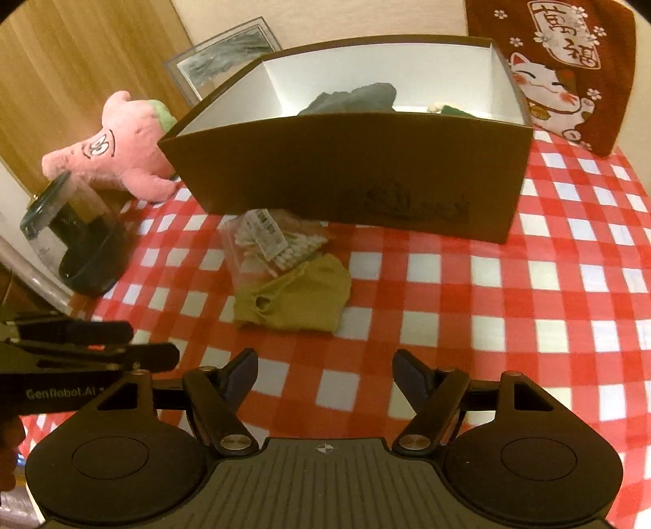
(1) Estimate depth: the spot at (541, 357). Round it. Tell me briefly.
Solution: 0.17 meters, roughly.
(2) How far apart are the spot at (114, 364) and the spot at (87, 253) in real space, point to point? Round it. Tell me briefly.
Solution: About 0.27 meters.
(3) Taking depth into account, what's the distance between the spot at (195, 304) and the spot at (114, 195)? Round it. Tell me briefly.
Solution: approx 0.33 meters
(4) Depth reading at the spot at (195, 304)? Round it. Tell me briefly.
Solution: Somewhere near 0.29 meters.
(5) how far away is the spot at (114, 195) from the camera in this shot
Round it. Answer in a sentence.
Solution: The spot at (114, 195) sits about 0.42 meters away.
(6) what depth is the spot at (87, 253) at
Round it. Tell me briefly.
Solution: Close to 0.29 meters.
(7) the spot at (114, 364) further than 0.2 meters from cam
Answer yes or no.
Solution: No.
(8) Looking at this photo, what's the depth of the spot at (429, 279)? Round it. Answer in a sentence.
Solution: The camera is 0.24 meters from the spot at (429, 279).
